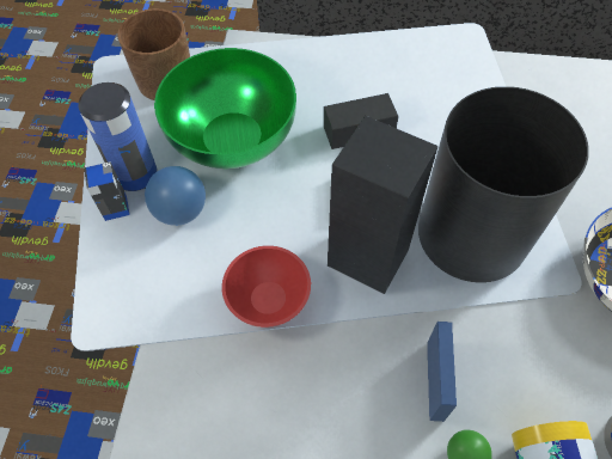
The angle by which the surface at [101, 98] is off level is 0 deg.
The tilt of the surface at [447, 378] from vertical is 90 deg.
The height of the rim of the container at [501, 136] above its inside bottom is 16.1 centimetres.
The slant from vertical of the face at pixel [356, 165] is 90 deg.
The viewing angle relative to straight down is 31 deg.
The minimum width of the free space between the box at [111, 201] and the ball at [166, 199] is 2.6 centimetres.
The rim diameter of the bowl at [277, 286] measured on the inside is 8.4 centimetres.
